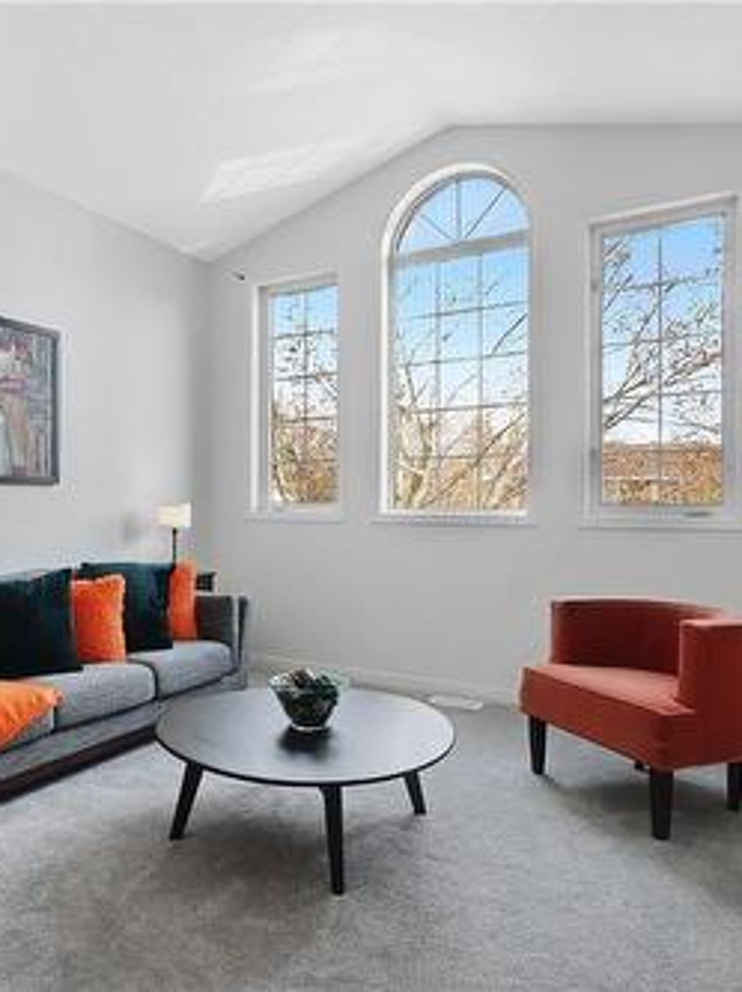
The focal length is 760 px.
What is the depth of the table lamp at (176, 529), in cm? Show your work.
Edges: (171, 504), (178, 562)
Real size ≈ 35.3 cm
Size in pixels = √((178 − 171)² + (562 − 504)²) = 58 px
Distance from the camera = focal length × real size / size in pixels = 760 × 35.3 / 58 = 462.6 cm
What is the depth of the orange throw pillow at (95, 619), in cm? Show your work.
Edges: (98, 577), (101, 663)
Real size ≈ 39.6 cm
Size in pixels = √((101 − 98)² + (663 − 577)²) = 86 px
Distance from the camera = focal length × real size / size in pixels = 760 × 39.6 / 86 = 350.0 cm
